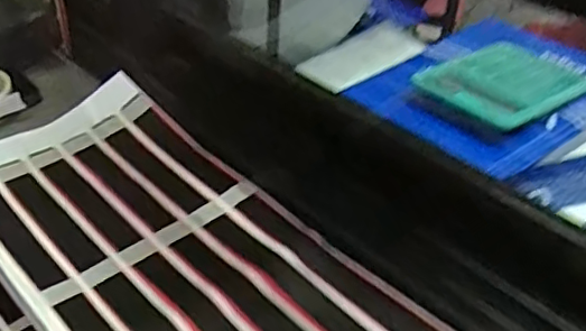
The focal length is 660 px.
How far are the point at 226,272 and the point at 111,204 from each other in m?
0.13

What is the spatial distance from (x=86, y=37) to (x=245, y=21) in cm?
18.5

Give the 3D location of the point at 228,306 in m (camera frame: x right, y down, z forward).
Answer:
(-0.050, 0.108, 0.494)

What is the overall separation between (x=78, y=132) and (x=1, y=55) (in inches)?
7.05

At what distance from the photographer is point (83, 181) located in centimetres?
60.1

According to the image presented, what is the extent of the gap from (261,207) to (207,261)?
73 millimetres

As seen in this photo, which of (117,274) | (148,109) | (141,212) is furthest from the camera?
(148,109)

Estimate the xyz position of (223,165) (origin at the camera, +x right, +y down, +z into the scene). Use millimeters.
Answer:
(-64, 0, 598)

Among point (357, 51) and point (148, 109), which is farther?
point (357, 51)

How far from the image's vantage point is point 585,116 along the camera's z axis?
2.048 ft

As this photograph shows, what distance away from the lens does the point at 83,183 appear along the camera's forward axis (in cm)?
59.7

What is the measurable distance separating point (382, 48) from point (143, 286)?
1.307ft

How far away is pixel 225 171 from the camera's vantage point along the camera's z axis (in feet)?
1.94

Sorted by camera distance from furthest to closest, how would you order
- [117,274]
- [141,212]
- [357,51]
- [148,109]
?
[357,51], [148,109], [141,212], [117,274]

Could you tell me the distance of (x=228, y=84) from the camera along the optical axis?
0.60 metres

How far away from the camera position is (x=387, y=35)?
758 millimetres

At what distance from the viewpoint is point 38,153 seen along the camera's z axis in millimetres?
608

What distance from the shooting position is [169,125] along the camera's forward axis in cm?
64.7

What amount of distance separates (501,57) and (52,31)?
484mm

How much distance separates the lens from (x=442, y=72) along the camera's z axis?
62.3 cm

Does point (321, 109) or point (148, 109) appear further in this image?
point (148, 109)

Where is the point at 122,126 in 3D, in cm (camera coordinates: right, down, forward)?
(-17.0, -3.9, 64.5)

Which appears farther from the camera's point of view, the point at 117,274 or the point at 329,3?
the point at 329,3
